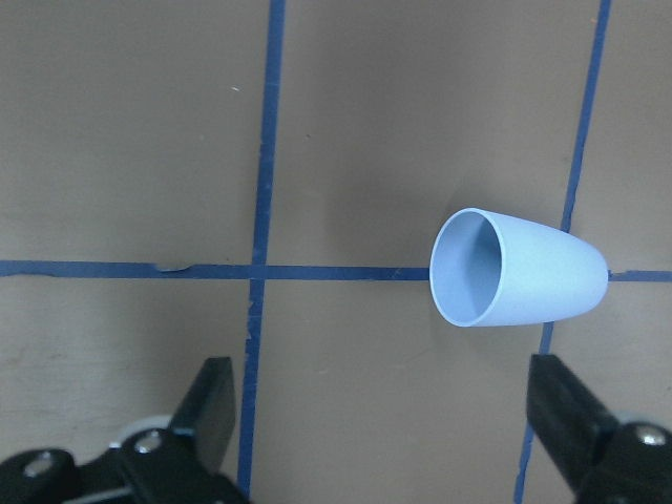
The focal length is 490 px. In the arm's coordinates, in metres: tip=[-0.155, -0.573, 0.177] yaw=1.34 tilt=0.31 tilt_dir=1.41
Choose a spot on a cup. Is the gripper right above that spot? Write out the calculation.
Cup: pixel (505, 256)
Going straight down, the gripper lands at: (285, 261)
Offset right in the image ≈ 0.117 m
Offset up in the image ≈ 0.010 m
Image right, in the arm's axes = (cos(yaw), sin(yaw)) = (cos(1.34), sin(1.34)) = (0.229, 0.973)
Image up, in the arm's axes = (-sin(yaw), cos(yaw)) = (-0.973, 0.229)
Move = offset right × image right + offset up × image up = 0.117 × (0.229, 0.973) + 0.010 × (-0.973, 0.229) = (0.017, 0.116) m
Target = tip + move = (-0.155, -0.573) + (0.017, 0.116) = (-0.138, -0.457) m
Distance to move = √(0.017² + 0.116²) = 0.117 m
Lined up (within 0.02 m)? 0.117 ≥ 0.02, so no
